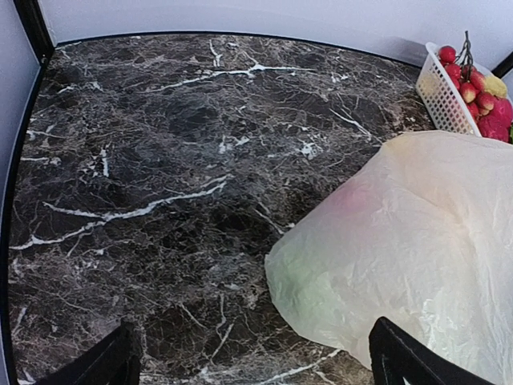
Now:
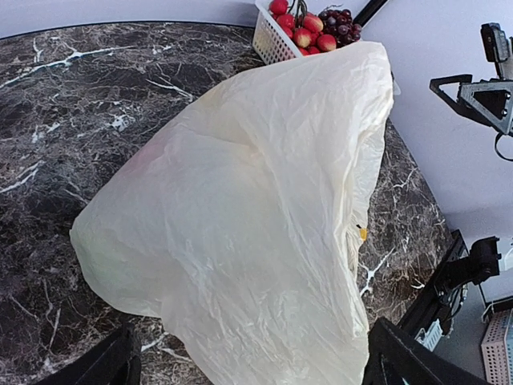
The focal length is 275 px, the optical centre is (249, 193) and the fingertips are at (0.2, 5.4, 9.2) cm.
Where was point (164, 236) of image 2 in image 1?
[403, 293]
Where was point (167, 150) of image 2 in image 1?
[385, 204]
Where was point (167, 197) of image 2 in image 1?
[403, 258]
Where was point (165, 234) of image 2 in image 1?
[405, 292]
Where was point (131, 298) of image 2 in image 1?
[327, 331]
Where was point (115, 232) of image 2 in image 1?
[345, 277]
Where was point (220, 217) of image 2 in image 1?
[448, 285]
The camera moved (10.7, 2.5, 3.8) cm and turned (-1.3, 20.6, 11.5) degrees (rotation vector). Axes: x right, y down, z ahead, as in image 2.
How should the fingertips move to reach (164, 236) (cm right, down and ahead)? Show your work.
Match in image 1: (403, 293)
Lens distortion: too large to triangulate
Depth by eye: about 16.0 cm
Right of the camera: about -5.1 cm
Down from the camera: about 2.6 cm
Offset = (right, down, depth) - fingertips = (-5.1, 2.6, 16.0) - (0.2, 5.4, 9.2) = (-5.3, -2.8, 6.8) cm
Between the fingers? no
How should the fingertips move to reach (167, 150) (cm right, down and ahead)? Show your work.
Match in image 1: (385, 204)
Lens distortion: too large to triangulate
Depth by eye: about 22.3 cm
Right of the camera: about -6.9 cm
Down from the camera: about -3.6 cm
Offset = (right, down, depth) - fingertips = (-6.9, -3.6, 22.3) - (0.2, 5.4, 9.2) = (-7.1, -9.0, 13.1) cm
Between the fingers? no
